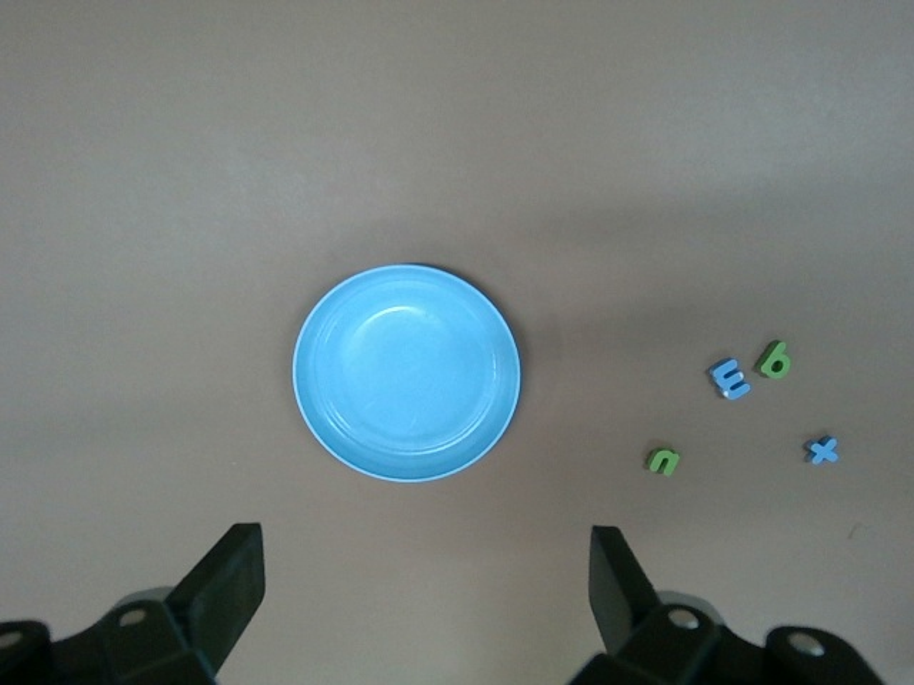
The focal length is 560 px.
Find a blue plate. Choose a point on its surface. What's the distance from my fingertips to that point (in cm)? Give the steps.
Where the fingertips would meet: pixel (426, 557), depth: about 16.4 cm
Blue plate: pixel (407, 363), depth: about 50.4 cm
Ahead = object depth - fingertip depth = 50.4 - 16.4 = 34.0 cm
Right of the fingertips: about -3.9 cm
Down from the fingertips: about -4.9 cm
Straight-line distance = sqrt(ahead^2 + right^2 + down^2) = sqrt(34.0^2 + (-3.9)^2 + (-4.9)^2) = 34.6 cm
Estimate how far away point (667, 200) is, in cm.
47.6
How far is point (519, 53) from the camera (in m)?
0.45
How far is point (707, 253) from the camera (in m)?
0.49
